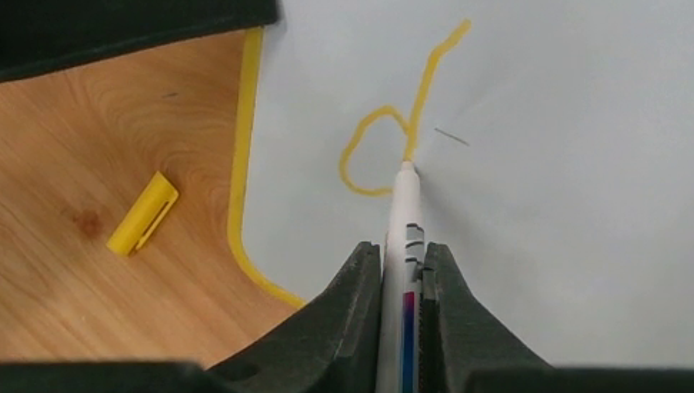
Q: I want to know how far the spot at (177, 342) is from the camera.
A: 29.5 cm
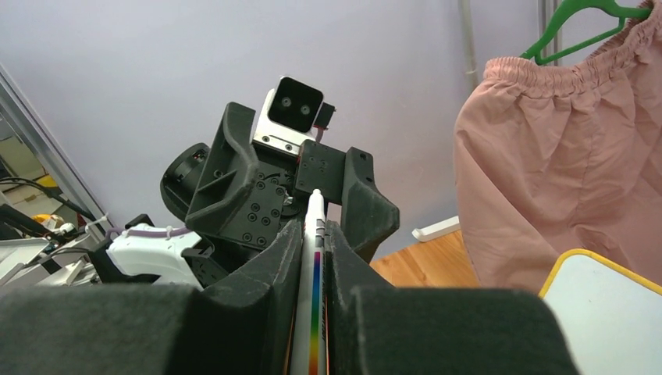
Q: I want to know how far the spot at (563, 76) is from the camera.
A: 41.9 cm
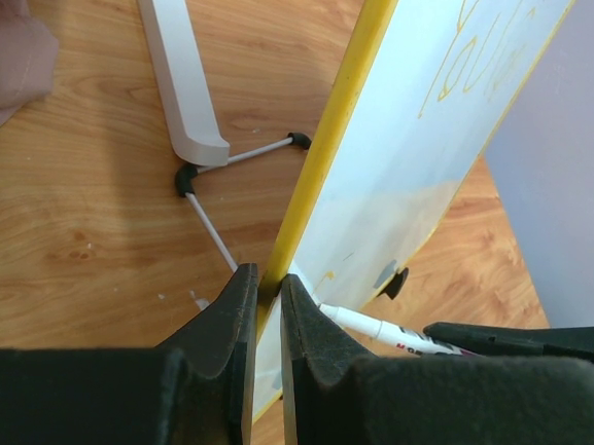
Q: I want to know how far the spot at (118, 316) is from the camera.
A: 23.9 cm
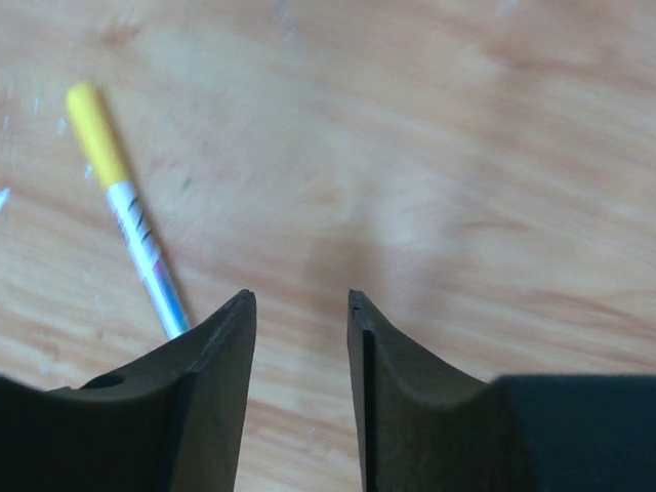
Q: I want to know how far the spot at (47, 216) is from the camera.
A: 19.2 cm
